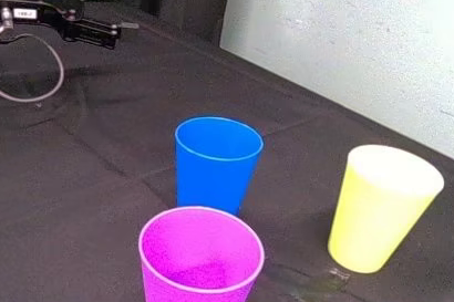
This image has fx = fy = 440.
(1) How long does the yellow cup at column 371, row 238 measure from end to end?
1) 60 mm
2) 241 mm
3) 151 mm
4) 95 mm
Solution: 4)
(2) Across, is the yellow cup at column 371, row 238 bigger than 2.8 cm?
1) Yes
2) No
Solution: 1)
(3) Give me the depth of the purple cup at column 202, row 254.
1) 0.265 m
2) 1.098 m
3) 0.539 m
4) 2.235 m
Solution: 1)
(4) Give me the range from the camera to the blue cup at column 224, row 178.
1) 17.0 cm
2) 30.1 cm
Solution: 2)
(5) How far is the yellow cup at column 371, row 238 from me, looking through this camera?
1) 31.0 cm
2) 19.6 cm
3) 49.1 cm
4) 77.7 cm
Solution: 1)
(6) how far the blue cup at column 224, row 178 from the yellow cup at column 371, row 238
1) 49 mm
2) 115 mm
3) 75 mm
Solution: 2)
